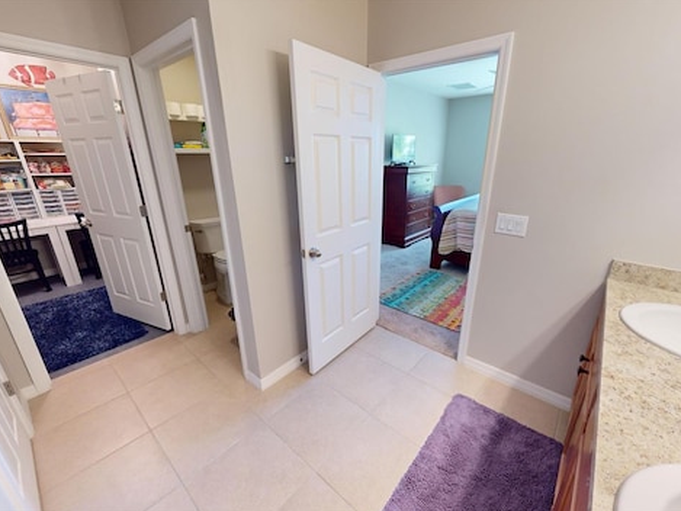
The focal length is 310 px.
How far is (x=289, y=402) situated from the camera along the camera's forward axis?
1.82 metres

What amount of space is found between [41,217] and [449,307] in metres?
4.41

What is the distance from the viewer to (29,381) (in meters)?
1.92

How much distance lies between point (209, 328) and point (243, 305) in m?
0.99

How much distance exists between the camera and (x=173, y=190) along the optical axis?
2198 mm

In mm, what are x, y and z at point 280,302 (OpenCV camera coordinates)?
(-355, 294, 1925)

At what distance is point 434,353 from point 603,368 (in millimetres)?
1429

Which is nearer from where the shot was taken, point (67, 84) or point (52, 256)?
point (67, 84)

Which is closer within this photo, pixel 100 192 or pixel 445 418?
pixel 445 418

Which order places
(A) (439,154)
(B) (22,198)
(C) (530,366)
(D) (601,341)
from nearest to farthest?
(D) (601,341) < (C) (530,366) < (B) (22,198) < (A) (439,154)

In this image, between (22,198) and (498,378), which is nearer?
(498,378)

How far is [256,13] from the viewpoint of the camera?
4.70ft

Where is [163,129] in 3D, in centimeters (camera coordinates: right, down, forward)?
(-114, -82, 208)

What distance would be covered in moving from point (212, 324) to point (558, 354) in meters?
2.52

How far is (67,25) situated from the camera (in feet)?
5.59

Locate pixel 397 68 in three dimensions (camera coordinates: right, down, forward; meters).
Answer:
(0.36, -1.15, 1.88)

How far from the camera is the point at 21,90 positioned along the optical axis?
3.26 meters

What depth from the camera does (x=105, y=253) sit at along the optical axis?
8.45ft

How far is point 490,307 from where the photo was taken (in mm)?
1862

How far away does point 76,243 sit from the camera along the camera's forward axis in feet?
12.1

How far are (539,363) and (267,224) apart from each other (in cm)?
179

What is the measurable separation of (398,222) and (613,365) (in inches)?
147

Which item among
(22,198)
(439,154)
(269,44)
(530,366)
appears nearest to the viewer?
(269,44)
